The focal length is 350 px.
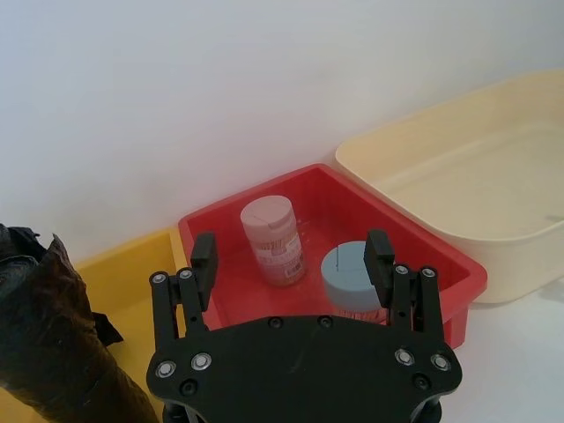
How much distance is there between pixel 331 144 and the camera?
0.448 m

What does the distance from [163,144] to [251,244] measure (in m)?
0.133

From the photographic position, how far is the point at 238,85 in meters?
0.362

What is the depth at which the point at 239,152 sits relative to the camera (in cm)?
38.8

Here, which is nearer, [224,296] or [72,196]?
[72,196]

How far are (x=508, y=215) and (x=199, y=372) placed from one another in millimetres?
409

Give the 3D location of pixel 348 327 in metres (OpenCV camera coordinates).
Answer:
(0.022, 0.038, 0.114)

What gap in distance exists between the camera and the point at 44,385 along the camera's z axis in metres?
0.183

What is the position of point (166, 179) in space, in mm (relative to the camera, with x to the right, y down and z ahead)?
(-119, -34, 361)

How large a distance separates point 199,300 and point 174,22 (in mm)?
278

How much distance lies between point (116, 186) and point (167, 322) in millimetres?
247

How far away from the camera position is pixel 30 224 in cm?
32.0

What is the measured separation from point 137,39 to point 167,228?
0.187m

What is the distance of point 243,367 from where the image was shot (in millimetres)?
101

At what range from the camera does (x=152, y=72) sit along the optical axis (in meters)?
0.319

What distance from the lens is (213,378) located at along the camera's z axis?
9.8 cm

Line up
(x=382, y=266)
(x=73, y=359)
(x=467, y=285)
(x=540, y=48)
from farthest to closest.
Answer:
(x=540, y=48) → (x=467, y=285) → (x=73, y=359) → (x=382, y=266)

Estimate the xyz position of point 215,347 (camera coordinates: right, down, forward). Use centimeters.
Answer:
(-2.0, 4.2, 10.7)

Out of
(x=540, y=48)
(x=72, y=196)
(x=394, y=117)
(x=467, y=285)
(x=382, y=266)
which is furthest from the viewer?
(x=540, y=48)

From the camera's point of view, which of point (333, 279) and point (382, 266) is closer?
point (382, 266)

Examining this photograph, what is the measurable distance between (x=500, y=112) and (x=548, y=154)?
0.312 feet

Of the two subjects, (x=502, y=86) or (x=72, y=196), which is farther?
(x=502, y=86)

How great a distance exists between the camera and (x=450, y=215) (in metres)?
0.413
